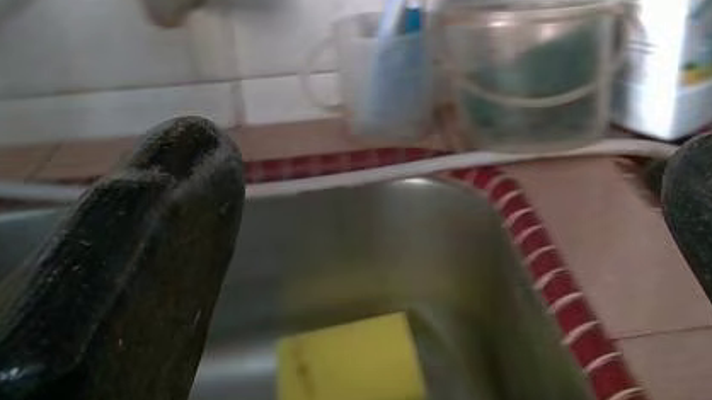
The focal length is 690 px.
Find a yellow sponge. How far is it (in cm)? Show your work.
Pixel: (355, 371)
Endpoints: (277, 389), (418, 361)
Apparent size = sqrt((418 - 277)**2 + (389 - 361)**2) = 144 px
Real size ~ 9.2 cm
Depth = focal length * real size / apparent size = 690 * 9.2 / 144 = 44.1 cm
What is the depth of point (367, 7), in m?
0.494
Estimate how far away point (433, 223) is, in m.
0.444
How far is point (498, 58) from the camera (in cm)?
40.3
